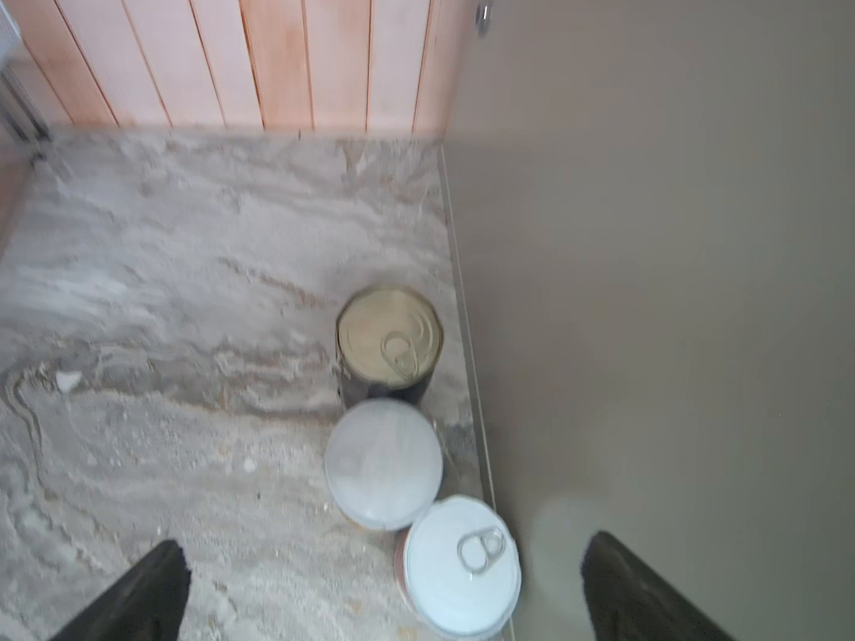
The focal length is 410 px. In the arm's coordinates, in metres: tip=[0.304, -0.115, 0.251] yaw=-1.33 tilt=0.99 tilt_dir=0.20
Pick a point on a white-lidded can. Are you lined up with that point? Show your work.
White-lidded can: pixel (458, 559)
Spot straight below the gripper: (361, 575)
Error right in the image ≈ 0.060 m
Error up in the image ≈ 0.007 m
Image right, in the arm's axes = (cos(yaw), sin(yaw)) = (cos(-1.33), sin(-1.33)) = (0.238, -0.971)
Image up, in the arm's axes = (-sin(yaw), cos(yaw)) = (0.971, 0.238)
Move = error right × image right + error up × image up = 0.060 × (0.238, -0.971) + 0.007 × (0.971, 0.238) = (0.021, -0.057) m
Target = tip + move = (0.304, -0.115) + (0.021, -0.057) = (0.325, -0.172) m
Distance to move = √(0.021² + (-0.057)²) = 0.061 m
Lined up (within 0.02 m)? 0.061 ≥ 0.02, so no
